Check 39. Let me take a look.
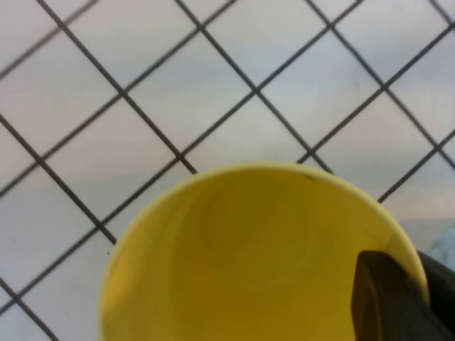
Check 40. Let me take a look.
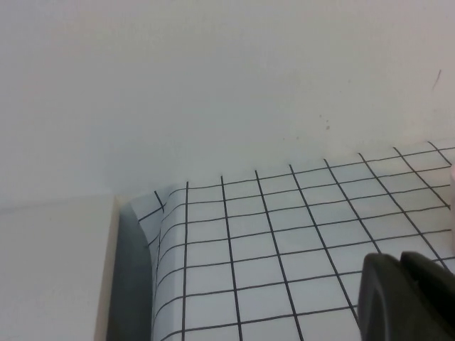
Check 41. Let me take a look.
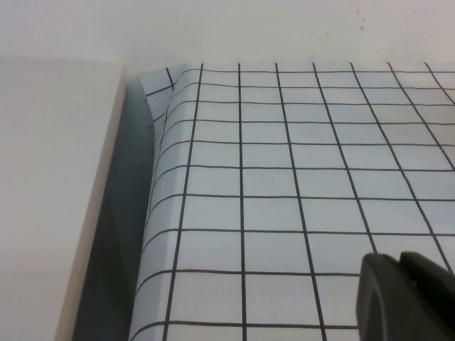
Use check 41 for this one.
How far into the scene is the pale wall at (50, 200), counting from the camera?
About 34.3 cm.
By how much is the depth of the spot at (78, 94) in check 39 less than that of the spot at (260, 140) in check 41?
17.0 cm.
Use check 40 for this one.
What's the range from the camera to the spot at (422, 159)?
About 55.2 cm.
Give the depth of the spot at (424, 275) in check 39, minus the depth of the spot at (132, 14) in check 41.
-36.8 cm.
